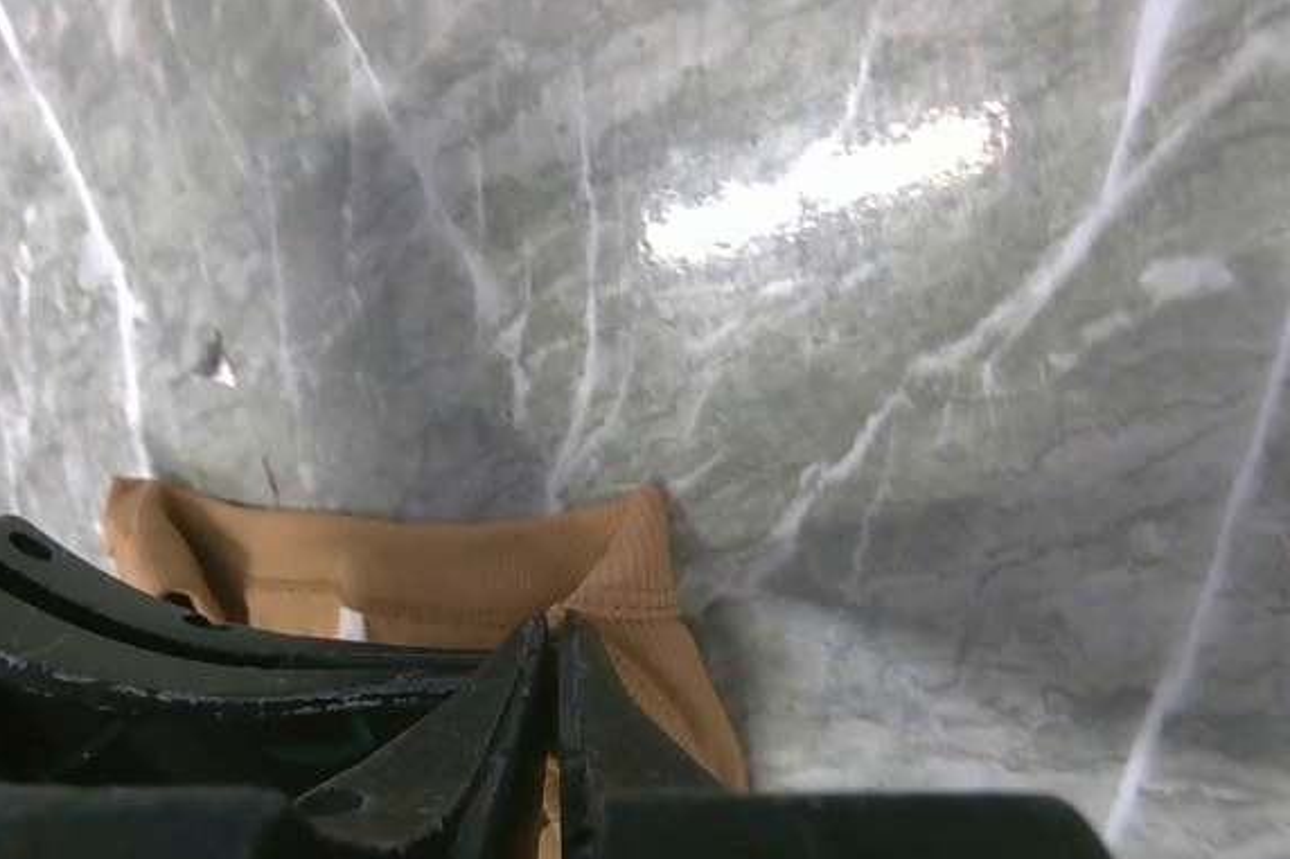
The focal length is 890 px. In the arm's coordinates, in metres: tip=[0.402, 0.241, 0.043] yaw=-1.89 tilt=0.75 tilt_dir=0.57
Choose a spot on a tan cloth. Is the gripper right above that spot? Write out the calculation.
Tan cloth: pixel (429, 585)
Going straight down, the gripper lands at: (560, 635)
Gap right in the image: about -0.054 m
Gap up in the image: about -0.016 m (measured in the arm's xy plane; from this camera angle, the point appears above the landing spot)
Image right, in the arm's axes = (cos(yaw), sin(yaw)) = (cos(-1.89), sin(-1.89)) = (-0.314, -0.949)
Image up, in the arm's axes = (-sin(yaw), cos(yaw)) = (0.949, -0.314)
Move = gap right * image right + gap up * image up = -0.054 * (-0.314, -0.949) + (-0.016) * (0.949, -0.314) = (0.002, 0.056) m
Target = tip + move = (0.402, 0.241) + (0.002, 0.056) = (0.404, 0.297) m
Length of the move = sqrt(0.002^2 + 0.056^2) = 0.056 m
Lined up (within 0.02 m)? 0.056 >= 0.02, so no
